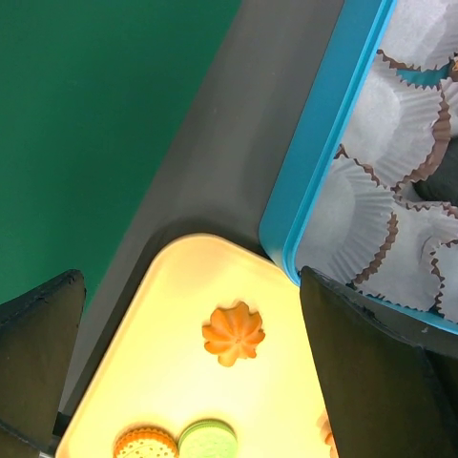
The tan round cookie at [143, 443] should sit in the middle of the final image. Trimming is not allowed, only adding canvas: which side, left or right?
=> left
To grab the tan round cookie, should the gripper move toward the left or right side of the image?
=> left
